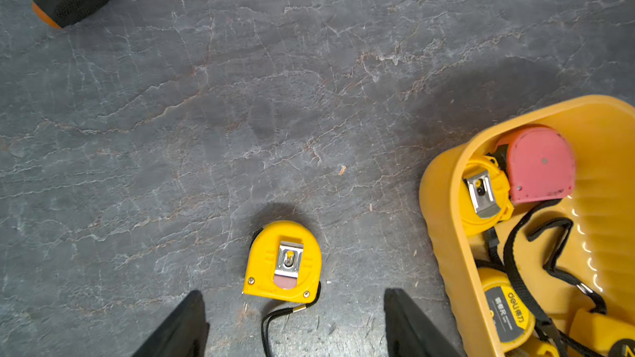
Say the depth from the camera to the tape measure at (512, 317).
205 millimetres.
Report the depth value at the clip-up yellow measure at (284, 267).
202 millimetres.
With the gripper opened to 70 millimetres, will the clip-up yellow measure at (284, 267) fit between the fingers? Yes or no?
Yes.
